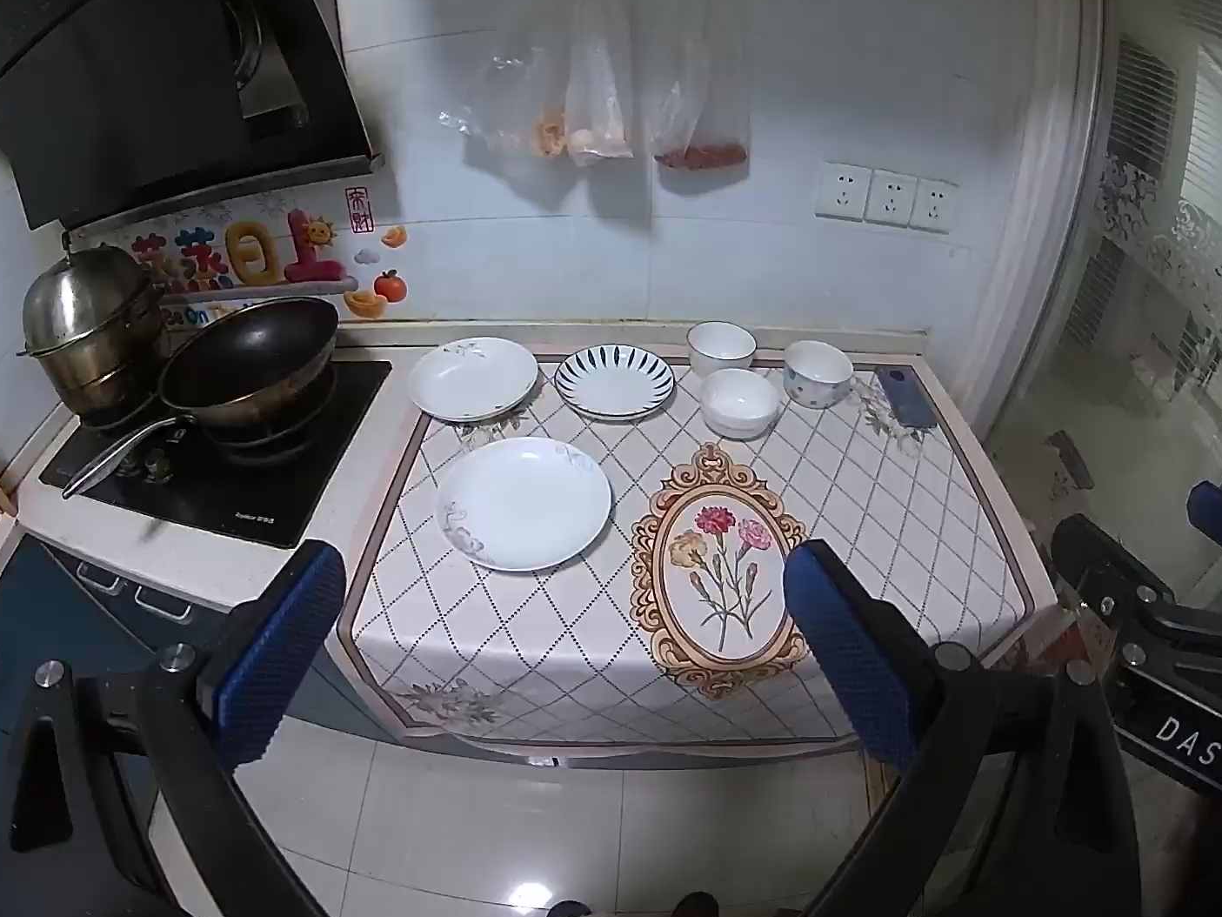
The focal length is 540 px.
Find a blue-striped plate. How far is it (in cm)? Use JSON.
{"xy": [614, 381], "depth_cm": 86.3}
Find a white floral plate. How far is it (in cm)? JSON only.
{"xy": [473, 377], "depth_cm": 89.1}
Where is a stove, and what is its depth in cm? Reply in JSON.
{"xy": [230, 483], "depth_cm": 69.7}
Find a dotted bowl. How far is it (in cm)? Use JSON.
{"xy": [818, 372], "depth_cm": 79.9}
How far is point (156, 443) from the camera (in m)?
0.75
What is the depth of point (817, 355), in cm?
81.2
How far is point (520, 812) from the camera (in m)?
0.94
